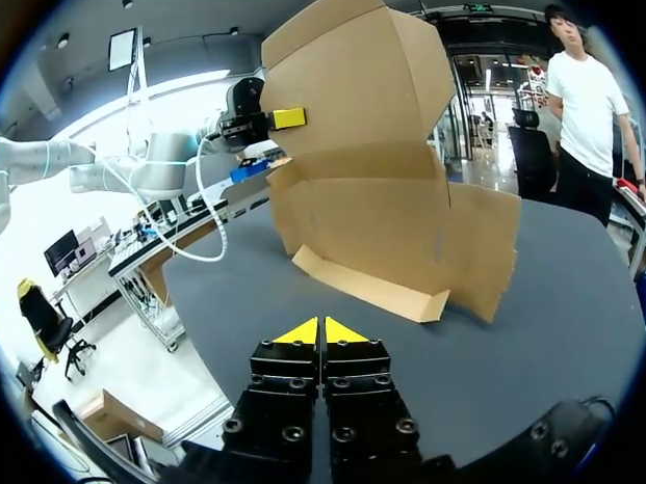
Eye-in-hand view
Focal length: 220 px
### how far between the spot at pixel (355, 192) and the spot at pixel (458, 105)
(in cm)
about 253.6 cm

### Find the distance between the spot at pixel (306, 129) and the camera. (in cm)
about 23.9 cm

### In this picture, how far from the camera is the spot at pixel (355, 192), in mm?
about 248 mm

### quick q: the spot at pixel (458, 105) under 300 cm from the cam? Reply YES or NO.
YES

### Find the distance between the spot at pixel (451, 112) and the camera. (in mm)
about 1832 mm

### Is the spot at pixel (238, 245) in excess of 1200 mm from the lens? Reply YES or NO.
NO

